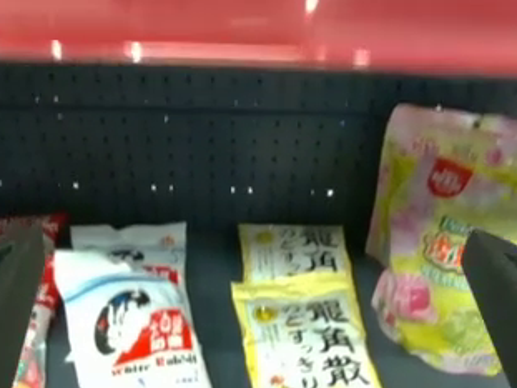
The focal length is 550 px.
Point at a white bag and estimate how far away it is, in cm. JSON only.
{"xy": [127, 343], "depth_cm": 50.0}
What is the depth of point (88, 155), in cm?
59.4
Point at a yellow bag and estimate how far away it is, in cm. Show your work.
Position in the image: (301, 352)
Edges: (248, 369), (366, 348)
Span in the image = √((366 − 248)² + (369 − 348)²) = 120 px
True span ≈ 11.4 cm
Depth = focal length × true span / span in the image = 550 × 11.4 / 120 = 52.2 cm
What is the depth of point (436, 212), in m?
0.48
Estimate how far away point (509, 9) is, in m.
0.21
